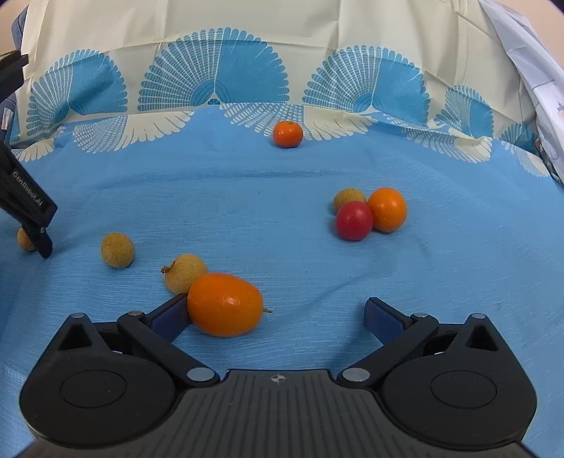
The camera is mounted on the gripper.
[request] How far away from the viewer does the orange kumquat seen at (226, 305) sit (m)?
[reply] 0.123 m
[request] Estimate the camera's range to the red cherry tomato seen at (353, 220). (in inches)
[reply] 7.7 in
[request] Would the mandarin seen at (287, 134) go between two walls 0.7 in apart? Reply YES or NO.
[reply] NO
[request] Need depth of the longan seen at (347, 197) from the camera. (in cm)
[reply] 21.6 cm
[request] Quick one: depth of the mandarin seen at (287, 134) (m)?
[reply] 0.306 m
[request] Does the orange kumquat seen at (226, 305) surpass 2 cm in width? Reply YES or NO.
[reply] YES
